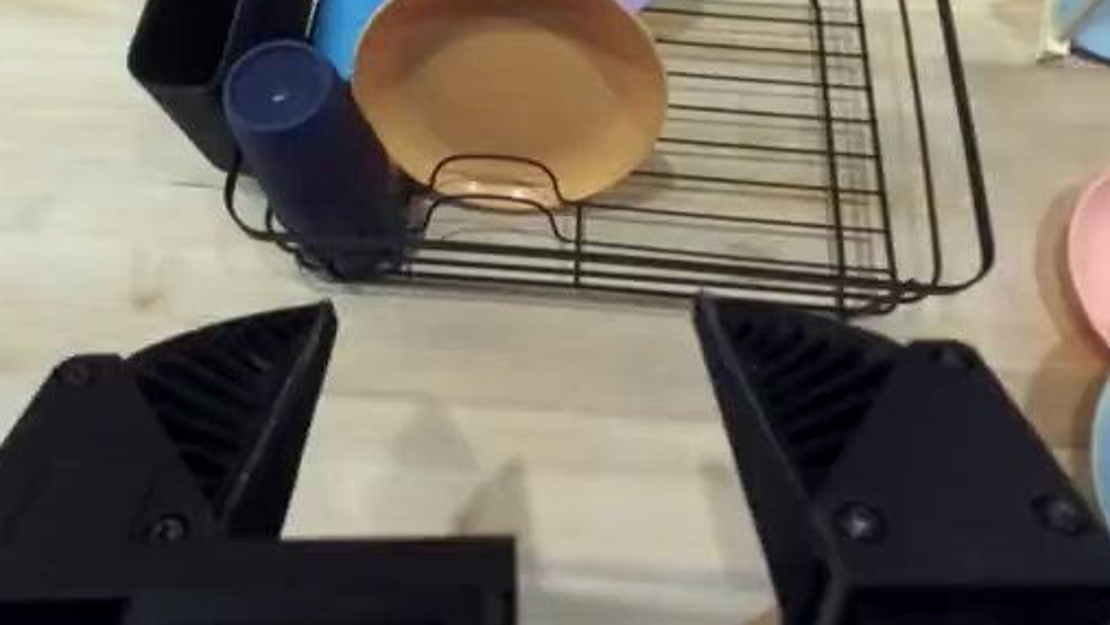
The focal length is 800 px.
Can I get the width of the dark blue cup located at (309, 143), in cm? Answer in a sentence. The dark blue cup located at (309, 143) has a width of 6.1 cm.
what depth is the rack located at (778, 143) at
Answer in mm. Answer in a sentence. Looking through the camera, the rack located at (778, 143) is about 542 mm away.
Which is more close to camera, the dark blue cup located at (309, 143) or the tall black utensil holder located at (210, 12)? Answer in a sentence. In the depth comparison of the dark blue cup located at (309, 143) and the tall black utensil holder located at (210, 12), the closer one is the dark blue cup.
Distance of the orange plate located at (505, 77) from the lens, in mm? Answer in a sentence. The orange plate located at (505, 77) has a depth from the camera of 453 mm.
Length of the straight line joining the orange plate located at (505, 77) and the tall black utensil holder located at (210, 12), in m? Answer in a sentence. Measured in 3D, the distance from the orange plate located at (505, 77) to the tall black utensil holder located at (210, 12) is 0.177 m.
